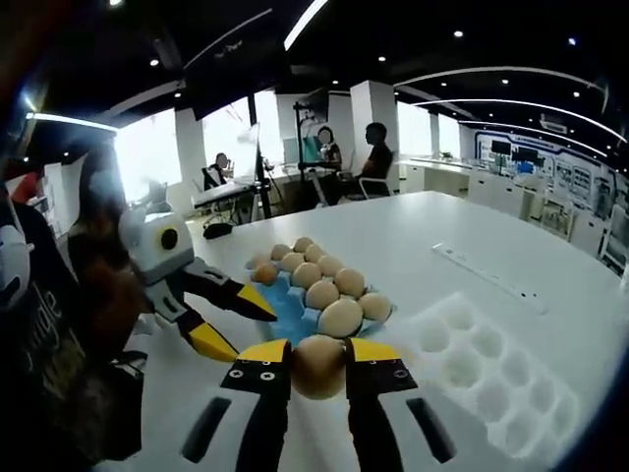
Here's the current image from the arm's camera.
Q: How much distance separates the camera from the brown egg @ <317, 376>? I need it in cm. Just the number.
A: 9.8
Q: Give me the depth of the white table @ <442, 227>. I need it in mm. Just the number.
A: 529
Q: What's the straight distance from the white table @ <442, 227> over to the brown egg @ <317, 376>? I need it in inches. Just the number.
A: 22.7
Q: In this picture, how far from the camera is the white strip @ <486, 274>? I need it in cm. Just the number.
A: 30.5
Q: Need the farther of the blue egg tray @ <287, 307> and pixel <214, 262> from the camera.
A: pixel <214, 262>
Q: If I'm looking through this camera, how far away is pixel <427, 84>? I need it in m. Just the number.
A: 3.357
